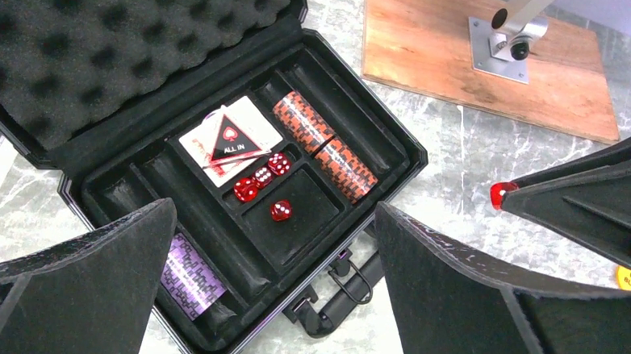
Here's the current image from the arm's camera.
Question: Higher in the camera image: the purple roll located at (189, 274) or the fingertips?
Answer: the fingertips

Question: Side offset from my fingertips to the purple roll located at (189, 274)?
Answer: left 80 mm

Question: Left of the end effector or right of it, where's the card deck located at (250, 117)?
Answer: left

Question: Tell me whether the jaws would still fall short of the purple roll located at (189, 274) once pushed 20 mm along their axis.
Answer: yes

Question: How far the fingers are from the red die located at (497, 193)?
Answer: 194 mm

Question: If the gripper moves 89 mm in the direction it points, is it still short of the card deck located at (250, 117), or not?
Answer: yes

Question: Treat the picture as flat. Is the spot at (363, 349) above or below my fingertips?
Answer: below

